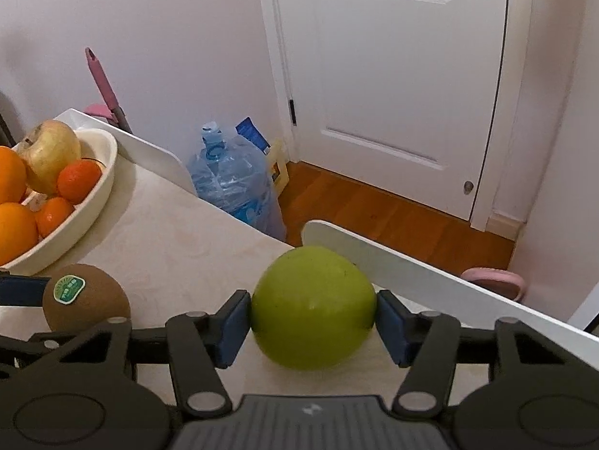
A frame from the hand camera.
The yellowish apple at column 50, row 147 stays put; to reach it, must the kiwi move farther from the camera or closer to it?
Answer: farther
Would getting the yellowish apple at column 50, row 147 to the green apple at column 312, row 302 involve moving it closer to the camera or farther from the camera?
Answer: closer
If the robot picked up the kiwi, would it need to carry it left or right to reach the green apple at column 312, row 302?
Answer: right
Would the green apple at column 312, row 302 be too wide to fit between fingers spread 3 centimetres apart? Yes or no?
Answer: yes
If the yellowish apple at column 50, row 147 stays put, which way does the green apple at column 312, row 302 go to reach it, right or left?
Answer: left
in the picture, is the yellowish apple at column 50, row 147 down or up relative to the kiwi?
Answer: up
